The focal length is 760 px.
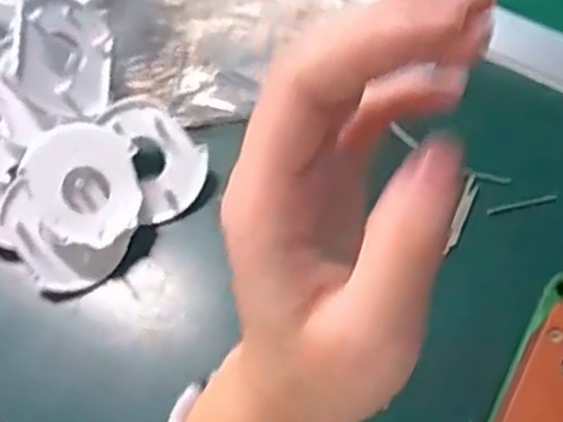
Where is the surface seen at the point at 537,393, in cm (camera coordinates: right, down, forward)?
(11.3, 8.1, 33.0)

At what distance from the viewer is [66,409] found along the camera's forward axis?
0.416 metres

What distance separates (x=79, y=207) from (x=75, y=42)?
0.320ft

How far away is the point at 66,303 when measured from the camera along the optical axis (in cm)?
43.4

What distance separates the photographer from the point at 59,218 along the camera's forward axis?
427 millimetres

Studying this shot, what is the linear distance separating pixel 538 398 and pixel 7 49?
0.334 m

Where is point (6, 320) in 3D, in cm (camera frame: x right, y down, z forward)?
(-15.6, 6.3, 43.0)

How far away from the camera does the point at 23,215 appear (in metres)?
0.425

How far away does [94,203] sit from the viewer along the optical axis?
435 mm

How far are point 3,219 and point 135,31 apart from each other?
139mm

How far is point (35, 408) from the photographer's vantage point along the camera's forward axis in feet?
1.342

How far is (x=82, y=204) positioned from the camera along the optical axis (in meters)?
0.433

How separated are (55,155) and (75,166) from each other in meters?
0.012

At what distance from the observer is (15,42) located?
0.433m

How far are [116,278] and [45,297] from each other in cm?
4.2

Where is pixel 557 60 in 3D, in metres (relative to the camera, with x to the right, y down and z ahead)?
(0.177, -0.094, 0.499)

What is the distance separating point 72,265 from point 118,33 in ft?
0.471

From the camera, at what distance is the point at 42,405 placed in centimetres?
41.0
